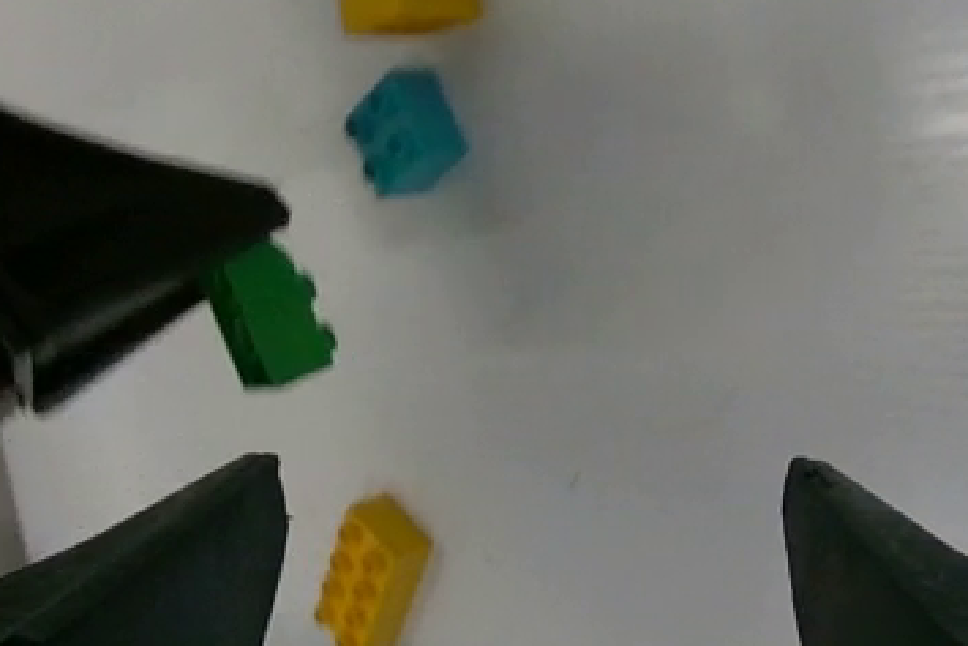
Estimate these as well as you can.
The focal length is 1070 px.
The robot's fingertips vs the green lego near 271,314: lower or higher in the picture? lower
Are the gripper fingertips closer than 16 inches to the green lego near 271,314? yep
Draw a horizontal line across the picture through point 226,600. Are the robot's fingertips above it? yep
